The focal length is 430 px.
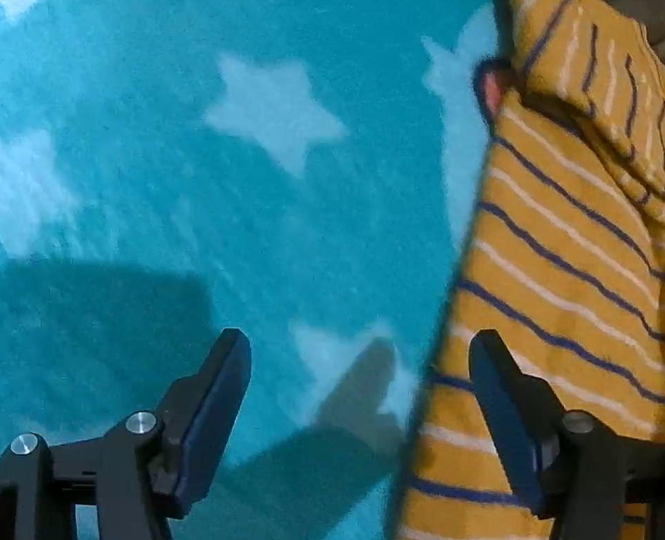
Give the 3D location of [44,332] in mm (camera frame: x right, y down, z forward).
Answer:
(-99, 24, 123)

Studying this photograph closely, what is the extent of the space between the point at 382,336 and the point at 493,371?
72 millimetres

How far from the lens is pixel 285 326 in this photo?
153 millimetres

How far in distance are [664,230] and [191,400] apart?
11.49 inches

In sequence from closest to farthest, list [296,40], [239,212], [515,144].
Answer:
[239,212] → [296,40] → [515,144]

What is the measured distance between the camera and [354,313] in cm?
16.3

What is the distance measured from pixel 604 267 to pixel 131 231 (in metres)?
0.230

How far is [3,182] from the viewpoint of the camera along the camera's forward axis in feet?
0.408

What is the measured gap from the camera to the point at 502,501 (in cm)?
15.2

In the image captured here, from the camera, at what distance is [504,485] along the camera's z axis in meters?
0.153

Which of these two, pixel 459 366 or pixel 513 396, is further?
pixel 459 366

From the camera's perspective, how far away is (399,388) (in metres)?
0.163

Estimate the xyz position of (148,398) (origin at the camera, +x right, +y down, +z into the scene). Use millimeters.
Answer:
(-62, 45, 132)

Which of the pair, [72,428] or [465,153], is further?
[465,153]

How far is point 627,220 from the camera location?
0.217 metres

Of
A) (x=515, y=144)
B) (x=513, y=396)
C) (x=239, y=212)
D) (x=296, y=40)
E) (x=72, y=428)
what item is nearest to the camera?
(x=513, y=396)

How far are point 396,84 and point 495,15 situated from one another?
11.4cm

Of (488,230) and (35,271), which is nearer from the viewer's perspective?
(35,271)

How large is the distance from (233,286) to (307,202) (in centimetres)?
4.3

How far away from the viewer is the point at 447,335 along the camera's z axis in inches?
6.54

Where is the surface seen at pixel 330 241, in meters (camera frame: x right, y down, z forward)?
(-0.001, -0.011, 0.165)

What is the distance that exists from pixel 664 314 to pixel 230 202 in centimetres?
26.8

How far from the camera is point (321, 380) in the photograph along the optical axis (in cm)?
15.4
